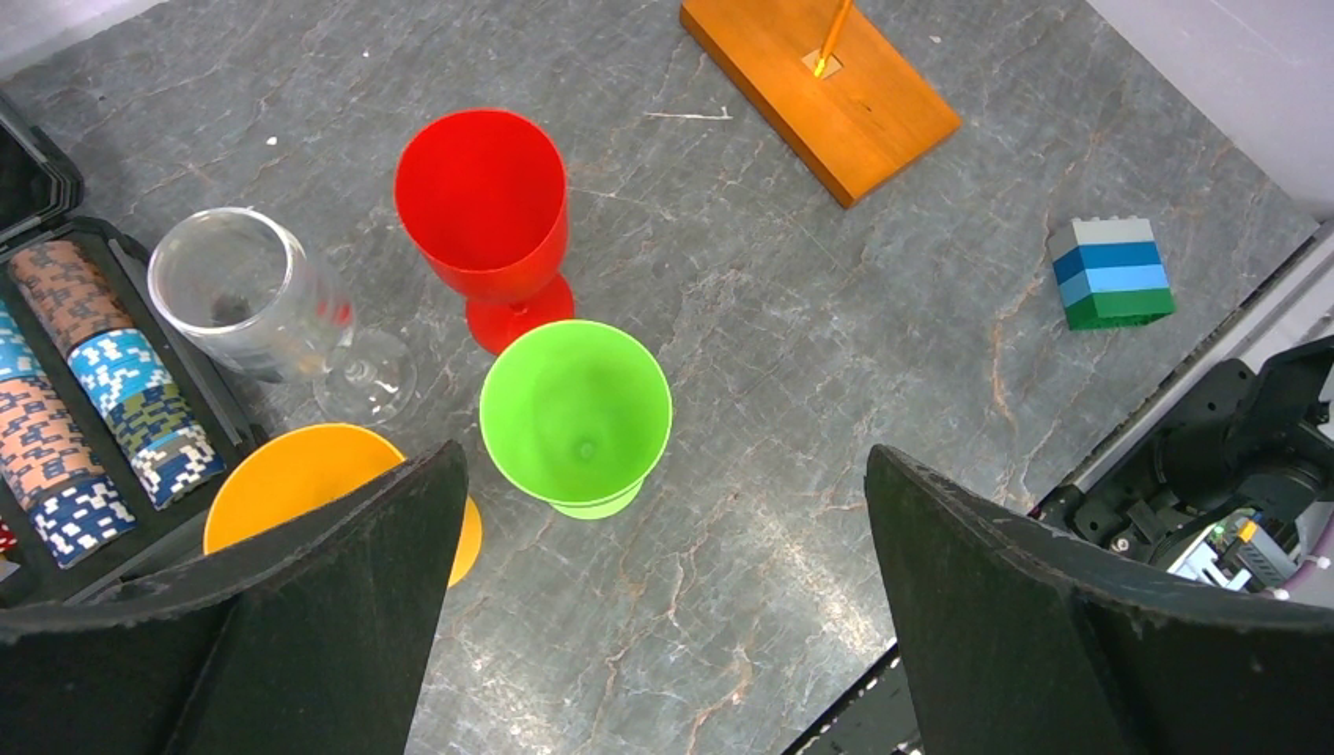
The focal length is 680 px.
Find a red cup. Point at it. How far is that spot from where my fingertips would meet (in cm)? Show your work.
Where the fingertips would meet: pixel (668, 464), depth ≈ 14.9 cm
Red cup: pixel (479, 181), depth ≈ 36.5 cm
Ahead = object depth − fingertip depth = 36.5 − 14.9 = 21.6 cm
Right of the fingertips ≈ -10.5 cm
Down from the fingertips ≈ -12.5 cm
Distance = √(ahead² + right² + down²) = √(21.6² + (-10.5)² + (-12.5)²) = 27.1 cm
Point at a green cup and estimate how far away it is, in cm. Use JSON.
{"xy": [576, 394], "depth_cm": 37.1}
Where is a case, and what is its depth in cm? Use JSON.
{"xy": [40, 173], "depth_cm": 41.1}
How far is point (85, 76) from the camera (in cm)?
49.2
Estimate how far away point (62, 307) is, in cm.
38.2
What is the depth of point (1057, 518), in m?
0.477
